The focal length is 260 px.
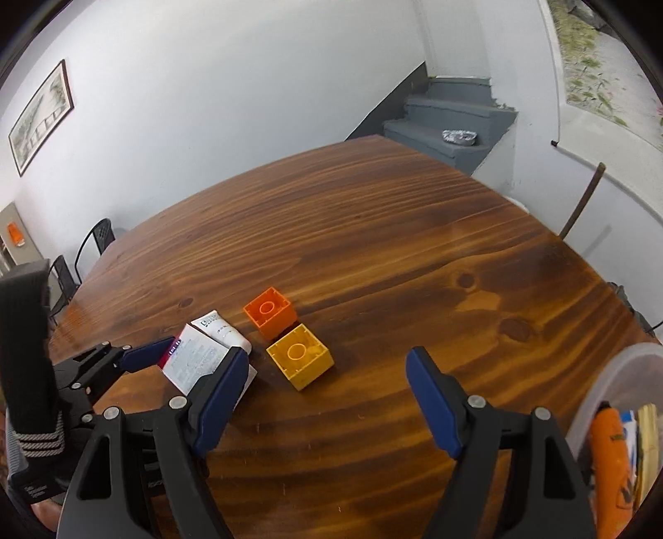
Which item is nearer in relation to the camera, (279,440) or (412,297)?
(279,440)

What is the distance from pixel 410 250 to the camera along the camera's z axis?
242 millimetres

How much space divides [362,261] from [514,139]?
4.351 ft

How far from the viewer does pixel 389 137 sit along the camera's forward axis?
5.227 feet

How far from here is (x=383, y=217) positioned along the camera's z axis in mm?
298

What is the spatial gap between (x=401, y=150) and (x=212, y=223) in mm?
422

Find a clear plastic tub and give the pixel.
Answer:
(622, 373)

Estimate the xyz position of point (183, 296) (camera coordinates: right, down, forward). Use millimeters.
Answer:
(-179, 17, 282)

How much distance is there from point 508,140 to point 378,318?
1.342 m

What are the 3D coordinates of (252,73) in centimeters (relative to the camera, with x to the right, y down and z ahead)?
(-48.9, -139.4, 121.2)

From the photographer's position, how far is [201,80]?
115.0 cm

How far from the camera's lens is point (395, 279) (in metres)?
0.219

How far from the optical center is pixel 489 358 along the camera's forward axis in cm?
14.3

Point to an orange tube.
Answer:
(609,448)

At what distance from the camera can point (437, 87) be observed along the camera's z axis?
4.390ft

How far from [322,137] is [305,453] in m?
1.879

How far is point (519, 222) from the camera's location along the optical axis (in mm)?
233

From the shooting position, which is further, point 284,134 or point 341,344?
point 284,134

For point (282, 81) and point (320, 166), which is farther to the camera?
point (282, 81)
